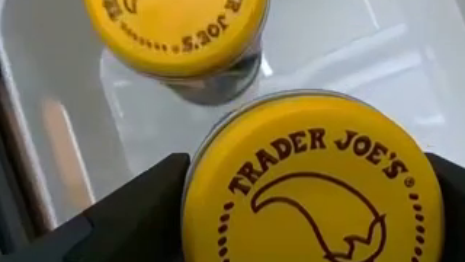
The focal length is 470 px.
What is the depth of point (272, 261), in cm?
8.0
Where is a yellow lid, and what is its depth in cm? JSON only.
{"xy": [313, 219], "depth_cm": 8.1}
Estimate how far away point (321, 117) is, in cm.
8.1
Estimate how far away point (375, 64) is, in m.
0.232
